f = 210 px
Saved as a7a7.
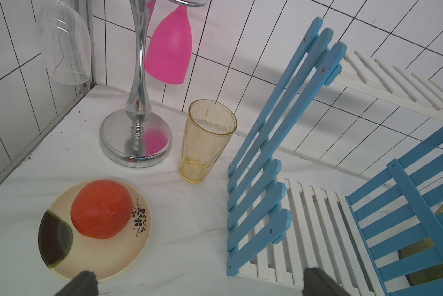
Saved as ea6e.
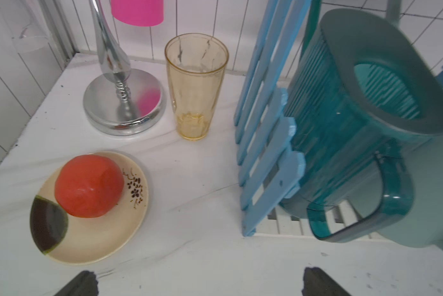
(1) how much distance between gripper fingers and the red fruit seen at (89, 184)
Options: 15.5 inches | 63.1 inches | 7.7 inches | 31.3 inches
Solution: 7.7 inches
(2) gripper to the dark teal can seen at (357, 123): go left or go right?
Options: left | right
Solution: right
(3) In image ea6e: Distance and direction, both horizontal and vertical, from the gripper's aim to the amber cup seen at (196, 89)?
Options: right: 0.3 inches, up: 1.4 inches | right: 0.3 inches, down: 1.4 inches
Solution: right: 0.3 inches, up: 1.4 inches
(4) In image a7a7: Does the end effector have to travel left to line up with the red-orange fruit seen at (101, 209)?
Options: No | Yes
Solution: Yes
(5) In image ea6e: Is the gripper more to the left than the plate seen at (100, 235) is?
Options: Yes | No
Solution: No
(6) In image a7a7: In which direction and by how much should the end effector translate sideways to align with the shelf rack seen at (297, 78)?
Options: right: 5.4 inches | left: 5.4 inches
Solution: right: 5.4 inches
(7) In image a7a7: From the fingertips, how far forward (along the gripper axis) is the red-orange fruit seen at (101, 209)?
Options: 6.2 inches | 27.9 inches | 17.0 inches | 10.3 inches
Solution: 6.2 inches
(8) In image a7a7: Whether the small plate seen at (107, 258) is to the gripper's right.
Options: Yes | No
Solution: No
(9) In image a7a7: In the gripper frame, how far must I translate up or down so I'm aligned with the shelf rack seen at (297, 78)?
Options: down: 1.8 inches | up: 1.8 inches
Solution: up: 1.8 inches
